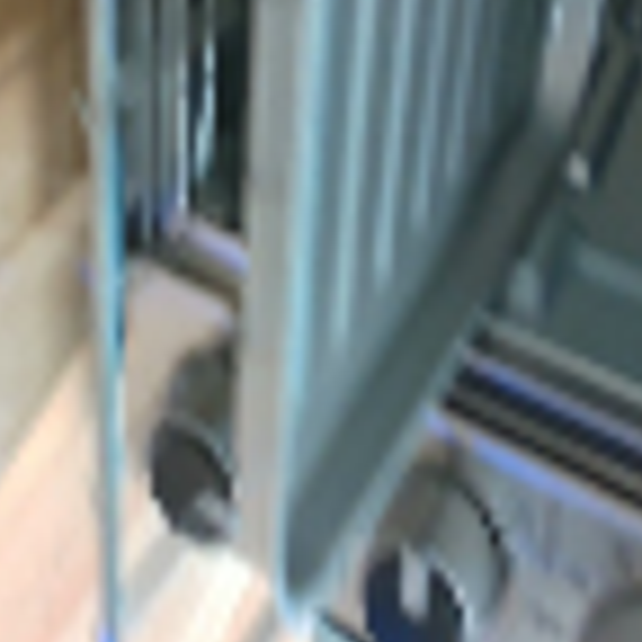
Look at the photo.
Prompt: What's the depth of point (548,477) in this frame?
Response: I'd estimate 267 mm.

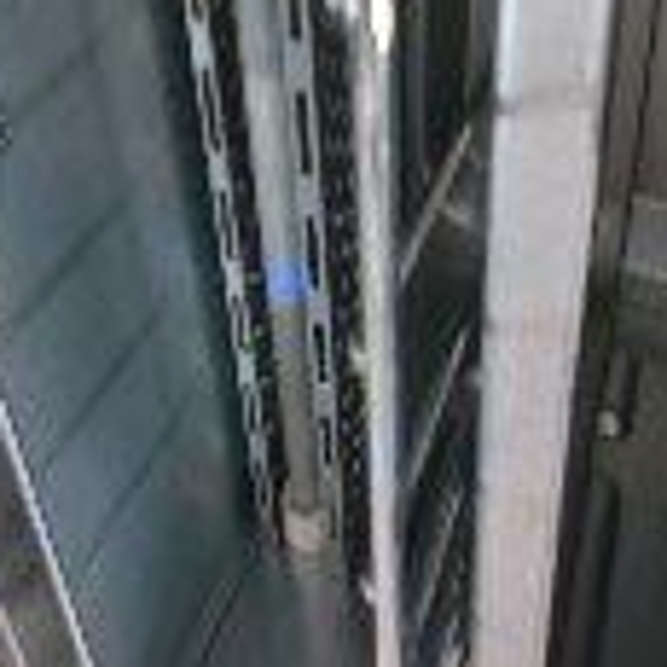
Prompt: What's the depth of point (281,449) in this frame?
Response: I'd estimate 213 mm.

